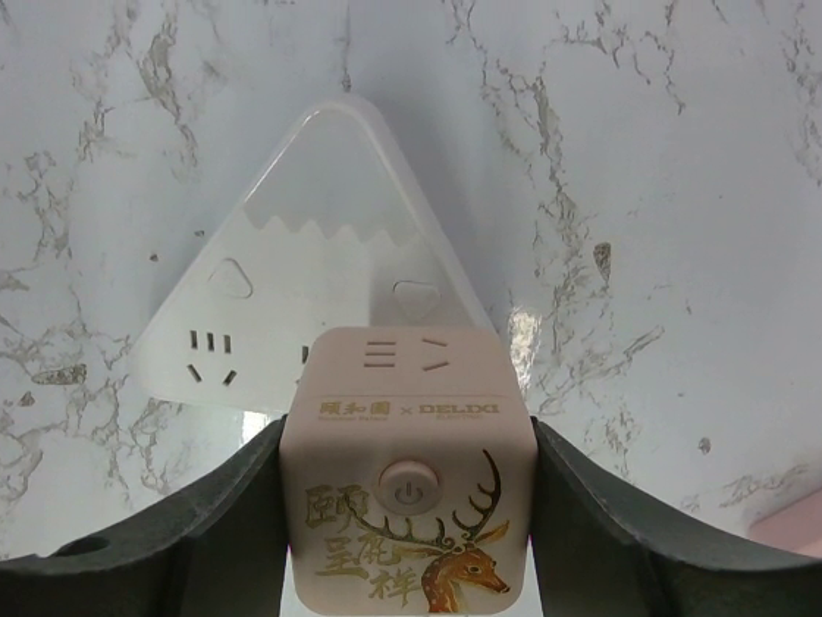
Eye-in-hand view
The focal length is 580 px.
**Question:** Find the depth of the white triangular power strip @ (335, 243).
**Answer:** 0.191 metres

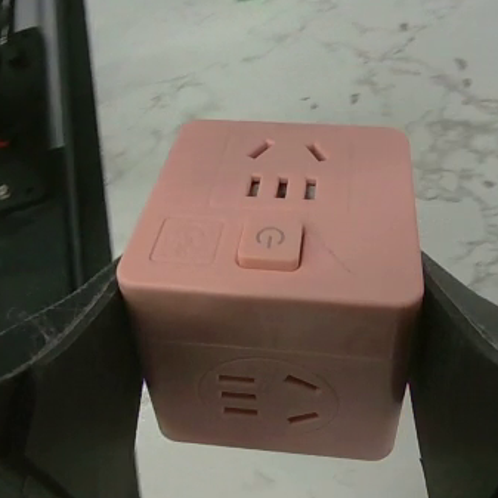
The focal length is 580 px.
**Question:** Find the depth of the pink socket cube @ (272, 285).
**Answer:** 0.107 metres

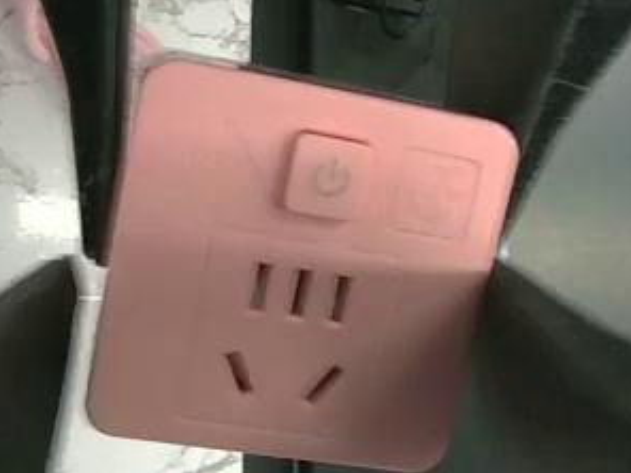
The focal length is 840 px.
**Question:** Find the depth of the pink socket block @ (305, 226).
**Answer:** 0.127 metres

